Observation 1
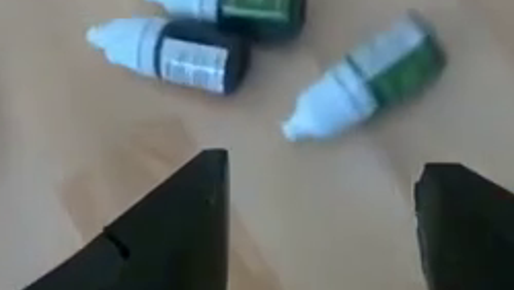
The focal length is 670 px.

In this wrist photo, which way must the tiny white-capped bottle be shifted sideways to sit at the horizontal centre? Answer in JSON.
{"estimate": "left"}
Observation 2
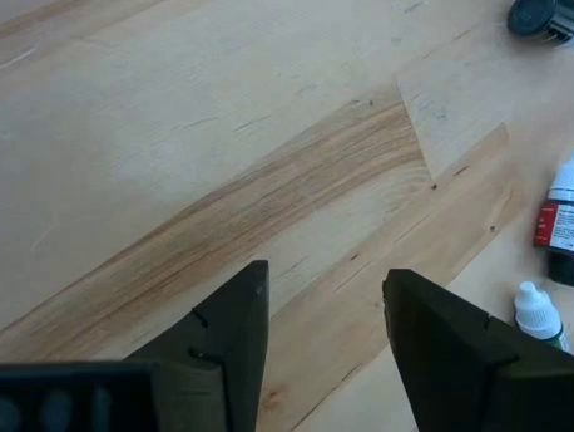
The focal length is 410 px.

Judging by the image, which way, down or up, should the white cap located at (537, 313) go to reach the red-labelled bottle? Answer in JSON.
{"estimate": "up"}
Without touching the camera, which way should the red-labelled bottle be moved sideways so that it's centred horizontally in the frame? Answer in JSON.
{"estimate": "left"}
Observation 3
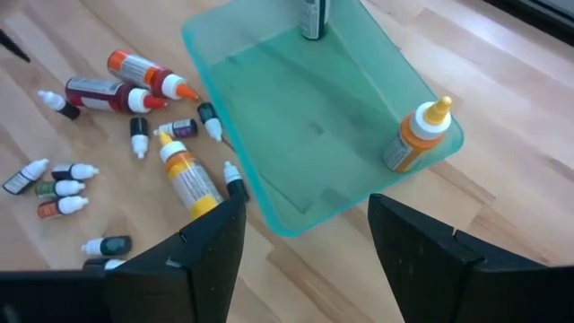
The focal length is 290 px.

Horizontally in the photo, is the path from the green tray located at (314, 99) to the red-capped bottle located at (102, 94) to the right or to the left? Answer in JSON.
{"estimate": "left"}
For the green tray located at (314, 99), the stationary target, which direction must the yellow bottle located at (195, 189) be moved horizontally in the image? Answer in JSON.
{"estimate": "right"}
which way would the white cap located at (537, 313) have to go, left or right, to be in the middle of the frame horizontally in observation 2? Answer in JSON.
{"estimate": "left"}
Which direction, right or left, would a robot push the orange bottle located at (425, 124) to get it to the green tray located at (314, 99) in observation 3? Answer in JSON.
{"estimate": "left"}
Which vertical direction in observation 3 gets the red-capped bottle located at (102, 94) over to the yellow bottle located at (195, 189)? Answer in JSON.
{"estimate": "down"}
